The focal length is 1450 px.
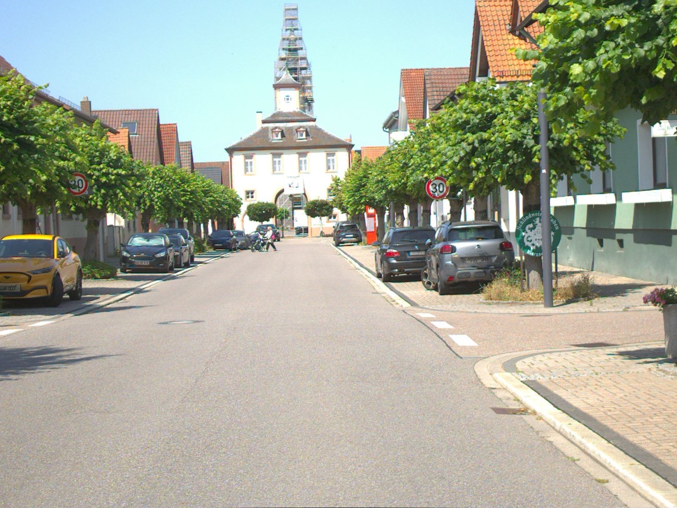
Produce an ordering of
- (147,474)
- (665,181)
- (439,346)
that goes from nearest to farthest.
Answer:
(147,474) < (439,346) < (665,181)

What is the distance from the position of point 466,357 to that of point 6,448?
756cm

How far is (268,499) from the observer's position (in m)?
8.18

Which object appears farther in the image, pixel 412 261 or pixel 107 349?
pixel 412 261

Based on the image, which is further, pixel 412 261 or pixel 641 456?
pixel 412 261

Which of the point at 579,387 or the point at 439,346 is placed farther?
the point at 439,346

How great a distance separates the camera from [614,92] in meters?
13.3

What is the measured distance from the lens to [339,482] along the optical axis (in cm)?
874

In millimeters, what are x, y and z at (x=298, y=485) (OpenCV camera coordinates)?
(-239, 1382, 8723)

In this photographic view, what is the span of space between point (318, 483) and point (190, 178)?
57.8 meters

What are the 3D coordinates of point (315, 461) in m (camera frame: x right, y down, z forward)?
(-0.15, 1.35, 9.51)

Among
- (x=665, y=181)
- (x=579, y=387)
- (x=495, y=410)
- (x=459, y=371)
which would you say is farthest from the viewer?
(x=665, y=181)

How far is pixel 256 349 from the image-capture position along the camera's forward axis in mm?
17985

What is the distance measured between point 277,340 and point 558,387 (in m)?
6.17

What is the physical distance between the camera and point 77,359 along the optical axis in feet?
56.7

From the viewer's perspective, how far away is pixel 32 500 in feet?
26.9

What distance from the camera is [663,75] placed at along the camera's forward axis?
43.4 feet

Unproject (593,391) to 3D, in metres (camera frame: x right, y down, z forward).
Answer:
(2.36, 1.26, 13.42)

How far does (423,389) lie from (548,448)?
356 cm

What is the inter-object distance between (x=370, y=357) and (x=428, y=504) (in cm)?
878

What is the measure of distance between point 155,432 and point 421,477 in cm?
271

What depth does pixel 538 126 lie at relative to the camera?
88.6ft

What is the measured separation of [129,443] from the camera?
10.2 metres
